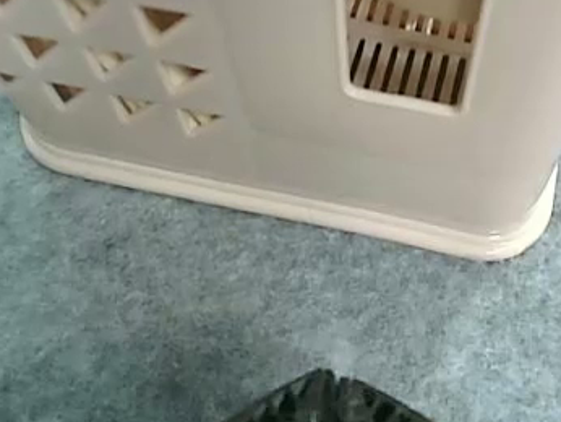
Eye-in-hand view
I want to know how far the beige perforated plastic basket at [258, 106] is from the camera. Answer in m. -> 0.155 m.
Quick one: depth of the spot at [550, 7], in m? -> 0.108 m.
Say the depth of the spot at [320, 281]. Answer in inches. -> 7.2 in.
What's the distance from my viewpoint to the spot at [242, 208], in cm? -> 19.2 cm.
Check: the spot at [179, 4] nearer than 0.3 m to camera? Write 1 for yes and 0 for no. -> 1
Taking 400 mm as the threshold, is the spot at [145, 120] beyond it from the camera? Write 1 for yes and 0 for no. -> 0
